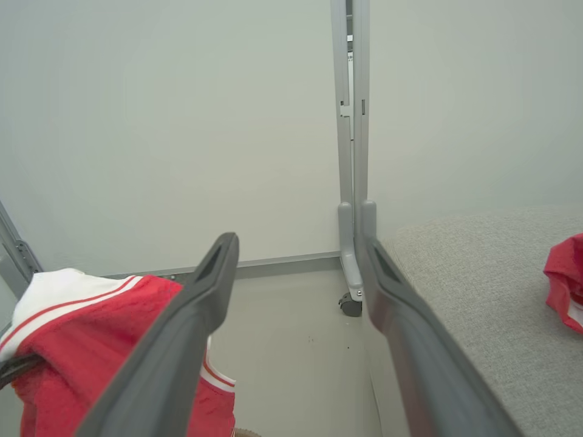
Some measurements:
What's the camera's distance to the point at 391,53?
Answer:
26.1 in
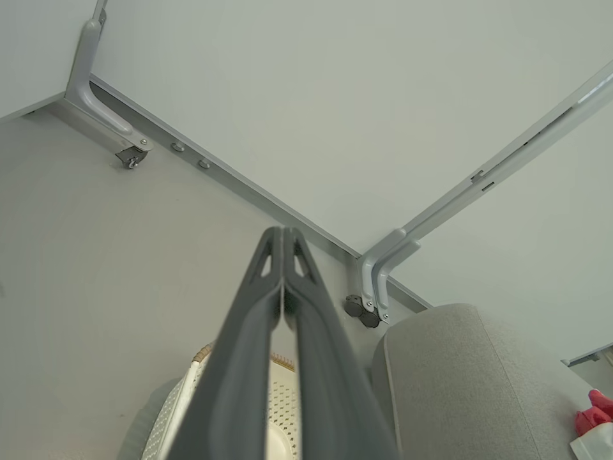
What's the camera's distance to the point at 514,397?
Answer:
20.7 in
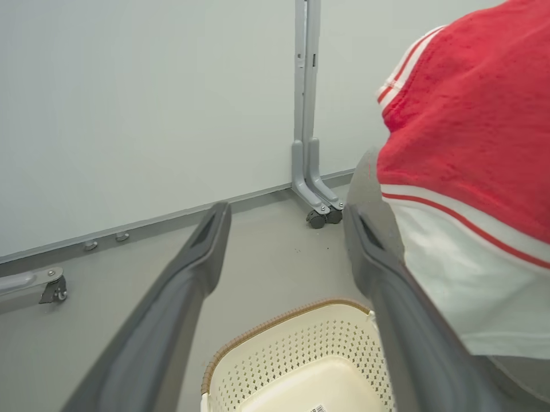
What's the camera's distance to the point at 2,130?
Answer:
22.6 in
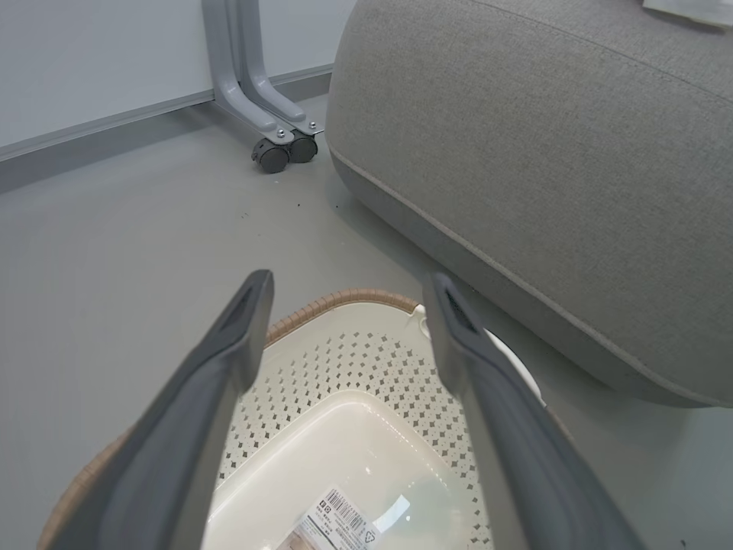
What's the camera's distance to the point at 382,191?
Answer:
18.8 in
